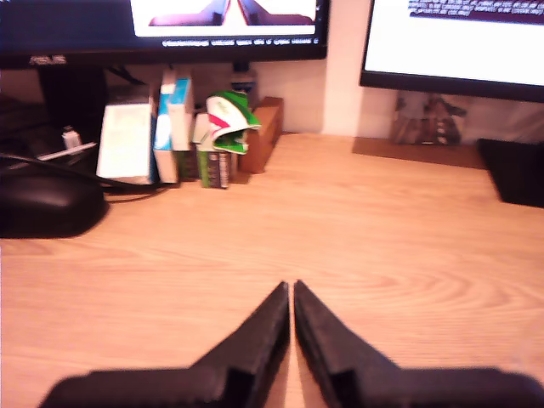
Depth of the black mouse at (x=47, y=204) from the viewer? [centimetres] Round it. Roughly 35 cm from the viewpoint.
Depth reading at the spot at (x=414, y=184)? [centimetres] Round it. 48 cm from the camera.
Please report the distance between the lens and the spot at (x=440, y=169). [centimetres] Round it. It's roughly 52 cm from the lens.
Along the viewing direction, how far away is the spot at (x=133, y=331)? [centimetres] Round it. 27 cm from the camera.
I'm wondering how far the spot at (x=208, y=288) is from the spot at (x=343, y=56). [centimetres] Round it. ~40 cm
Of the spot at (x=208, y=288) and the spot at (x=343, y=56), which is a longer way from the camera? The farther one is the spot at (x=343, y=56).
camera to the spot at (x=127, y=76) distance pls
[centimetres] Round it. Its depth is about 51 cm.
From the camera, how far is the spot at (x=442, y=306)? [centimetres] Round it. Depth: 31 cm.
